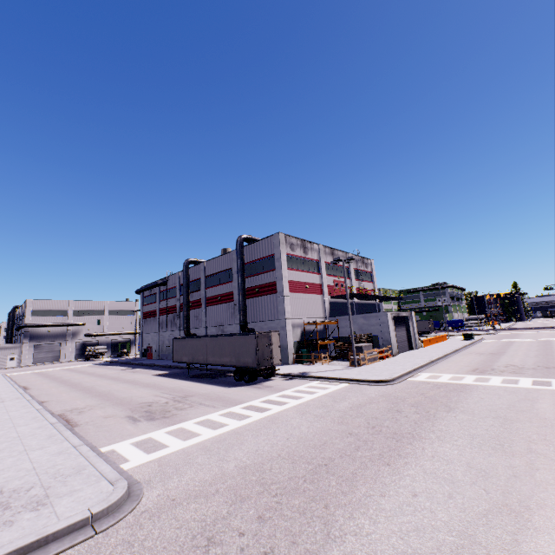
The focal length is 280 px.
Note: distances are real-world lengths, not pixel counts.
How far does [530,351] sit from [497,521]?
31.6 m

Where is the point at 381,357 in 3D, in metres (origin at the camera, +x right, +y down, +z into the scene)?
(10.70, 8.28, 28.66)

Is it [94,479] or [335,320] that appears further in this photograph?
[335,320]

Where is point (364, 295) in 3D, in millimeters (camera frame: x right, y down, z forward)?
(12180, 2484, 38781)

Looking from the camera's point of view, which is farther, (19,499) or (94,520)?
(19,499)

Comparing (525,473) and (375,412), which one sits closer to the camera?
(525,473)

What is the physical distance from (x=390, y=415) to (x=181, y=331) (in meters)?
40.3

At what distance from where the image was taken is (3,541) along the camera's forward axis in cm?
563

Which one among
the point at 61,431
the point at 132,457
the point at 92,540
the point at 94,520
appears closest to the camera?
the point at 92,540

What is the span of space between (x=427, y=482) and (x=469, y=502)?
3.28ft

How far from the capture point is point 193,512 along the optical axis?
21.5 feet

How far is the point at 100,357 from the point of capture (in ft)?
234

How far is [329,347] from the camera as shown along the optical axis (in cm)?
3559

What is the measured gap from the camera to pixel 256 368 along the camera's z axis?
21.7 m

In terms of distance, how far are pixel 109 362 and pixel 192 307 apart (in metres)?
25.0

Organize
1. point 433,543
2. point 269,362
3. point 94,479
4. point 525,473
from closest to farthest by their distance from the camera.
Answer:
point 433,543, point 525,473, point 94,479, point 269,362

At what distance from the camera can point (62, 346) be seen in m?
68.2

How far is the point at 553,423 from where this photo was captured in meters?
10.1

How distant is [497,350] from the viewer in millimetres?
31031

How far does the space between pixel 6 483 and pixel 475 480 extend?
12922mm

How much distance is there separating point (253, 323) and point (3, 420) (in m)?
22.7

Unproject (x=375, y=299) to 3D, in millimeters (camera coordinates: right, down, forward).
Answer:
(16842, 3818, 47906)

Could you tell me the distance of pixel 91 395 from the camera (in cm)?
2191
